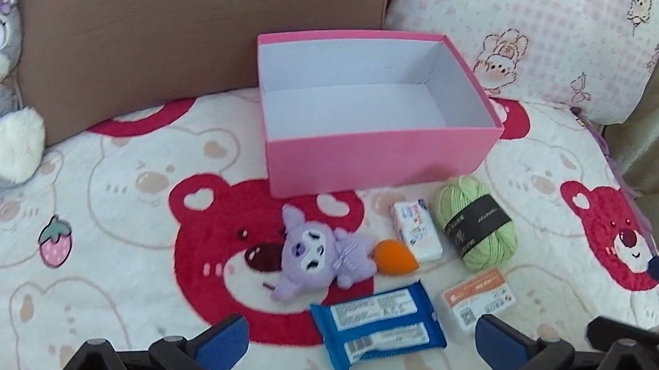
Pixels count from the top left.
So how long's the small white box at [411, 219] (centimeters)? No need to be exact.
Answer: roughly 8cm
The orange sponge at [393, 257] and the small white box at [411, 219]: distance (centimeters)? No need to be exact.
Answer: roughly 6cm
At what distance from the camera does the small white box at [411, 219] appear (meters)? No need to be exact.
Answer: roughly 0.43m
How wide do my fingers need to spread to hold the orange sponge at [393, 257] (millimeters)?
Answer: roughly 41mm
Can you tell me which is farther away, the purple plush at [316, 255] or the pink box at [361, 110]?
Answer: the pink box
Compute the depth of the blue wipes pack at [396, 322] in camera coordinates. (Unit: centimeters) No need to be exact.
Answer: roughly 36cm
